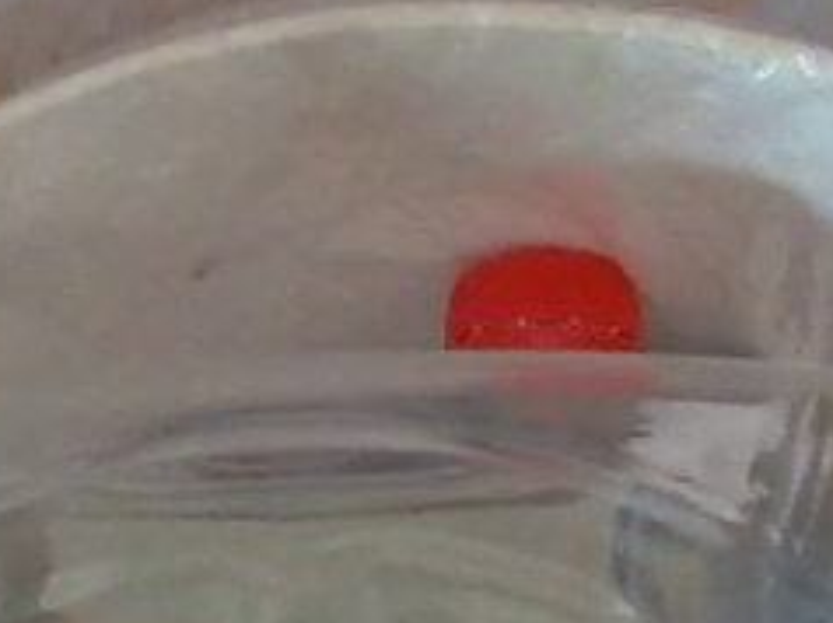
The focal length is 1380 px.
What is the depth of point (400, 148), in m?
0.175
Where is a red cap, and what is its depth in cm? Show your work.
Position in the image: (540, 292)
Edges: (449, 297), (645, 297)
Size in pixels = 645 - 449 = 196 px
Physical size: about 3.0 cm
Distance = focal length * physical size / size in pixels = 1380 * 3.0 / 196 = 21.1 cm
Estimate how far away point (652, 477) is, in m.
0.193
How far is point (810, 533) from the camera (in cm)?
18.2
